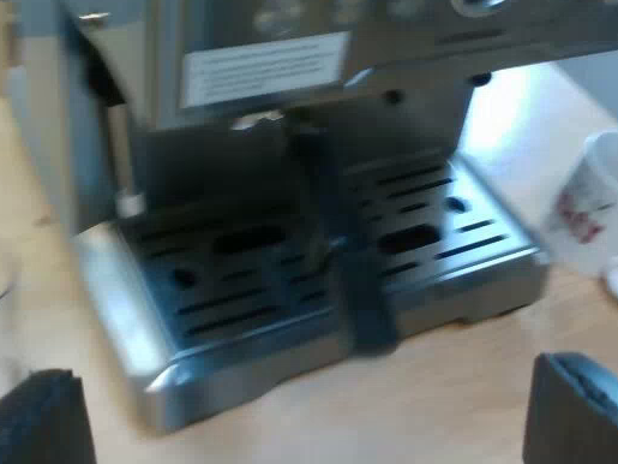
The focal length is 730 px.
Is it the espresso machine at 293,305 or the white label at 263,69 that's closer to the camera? the white label
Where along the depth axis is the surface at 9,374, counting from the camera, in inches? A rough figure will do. around 16 in
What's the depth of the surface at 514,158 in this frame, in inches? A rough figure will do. around 27 in
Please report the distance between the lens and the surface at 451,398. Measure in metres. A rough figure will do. around 0.50 m
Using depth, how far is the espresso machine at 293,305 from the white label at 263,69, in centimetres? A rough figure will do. around 20 cm
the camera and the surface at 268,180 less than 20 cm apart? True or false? false
